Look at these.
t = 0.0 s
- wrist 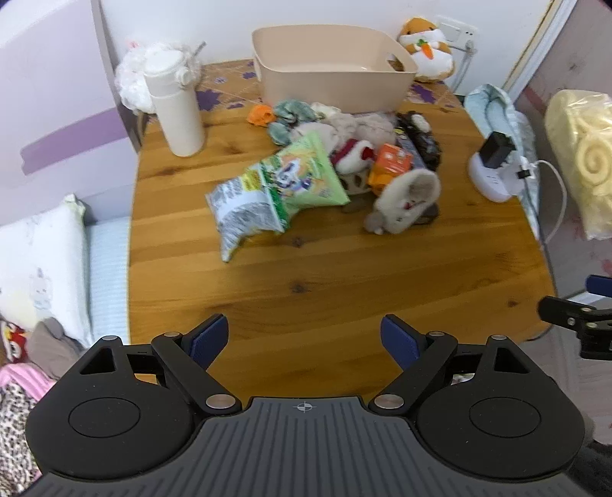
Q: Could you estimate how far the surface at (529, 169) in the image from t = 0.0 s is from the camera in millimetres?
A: The depth is 378 mm.
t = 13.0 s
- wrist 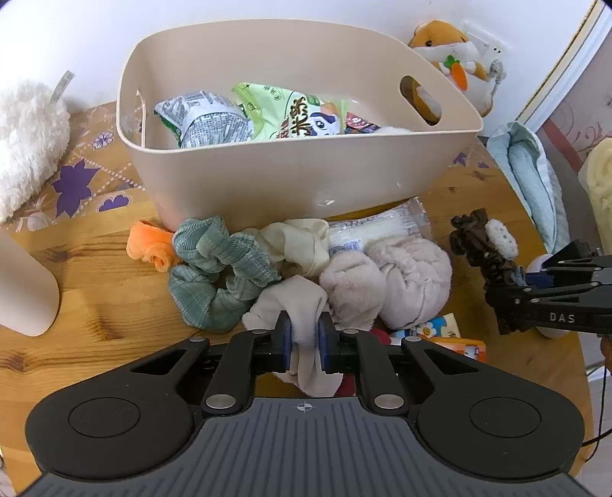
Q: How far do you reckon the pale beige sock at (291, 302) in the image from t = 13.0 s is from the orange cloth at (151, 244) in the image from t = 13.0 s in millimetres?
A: ~110 mm
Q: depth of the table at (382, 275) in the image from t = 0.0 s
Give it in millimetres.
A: It's about 391 mm away.
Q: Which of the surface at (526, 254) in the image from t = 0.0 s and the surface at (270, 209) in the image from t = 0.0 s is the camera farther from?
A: It would be the surface at (526, 254) in the image from t = 0.0 s.
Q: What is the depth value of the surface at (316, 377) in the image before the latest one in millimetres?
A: 331 mm, roughly.
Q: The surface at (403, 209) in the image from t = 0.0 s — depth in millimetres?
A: About 370 mm.
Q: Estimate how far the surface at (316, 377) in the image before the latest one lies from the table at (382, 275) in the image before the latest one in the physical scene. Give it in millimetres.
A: I get 165 mm.
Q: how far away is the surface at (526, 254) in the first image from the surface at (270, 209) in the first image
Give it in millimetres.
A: Estimated: 482 mm.
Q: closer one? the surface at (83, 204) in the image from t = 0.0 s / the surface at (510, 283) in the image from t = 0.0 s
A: The surface at (510, 283) in the image from t = 0.0 s is in front.
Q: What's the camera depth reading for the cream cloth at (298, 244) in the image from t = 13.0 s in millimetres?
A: 185 mm.
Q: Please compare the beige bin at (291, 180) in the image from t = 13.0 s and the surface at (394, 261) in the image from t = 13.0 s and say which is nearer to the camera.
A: The beige bin at (291, 180) in the image from t = 13.0 s is nearer.
